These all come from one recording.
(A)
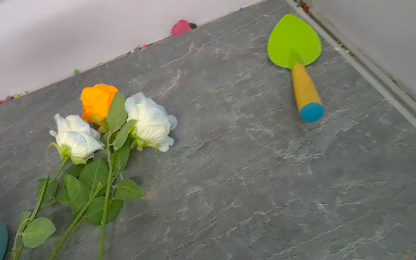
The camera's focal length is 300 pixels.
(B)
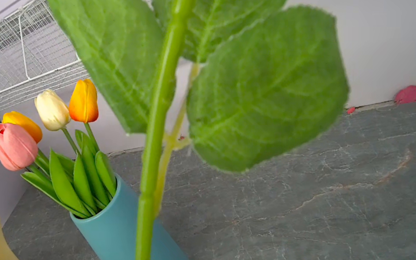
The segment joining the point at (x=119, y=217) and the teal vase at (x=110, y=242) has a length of 1 inch.
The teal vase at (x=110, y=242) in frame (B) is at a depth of 12 inches.
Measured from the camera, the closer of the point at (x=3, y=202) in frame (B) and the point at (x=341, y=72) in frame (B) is the point at (x=341, y=72) in frame (B).
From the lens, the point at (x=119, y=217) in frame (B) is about 12 inches away.
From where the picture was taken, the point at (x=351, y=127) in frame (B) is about 23 inches away.
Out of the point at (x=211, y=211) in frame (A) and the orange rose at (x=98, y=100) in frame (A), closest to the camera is the point at (x=211, y=211) in frame (A).
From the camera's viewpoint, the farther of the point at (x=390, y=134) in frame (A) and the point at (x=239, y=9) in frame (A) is the point at (x=239, y=9) in frame (A).
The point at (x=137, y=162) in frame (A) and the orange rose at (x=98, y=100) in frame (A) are 4 inches apart.
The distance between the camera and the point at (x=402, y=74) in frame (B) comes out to 23 inches.
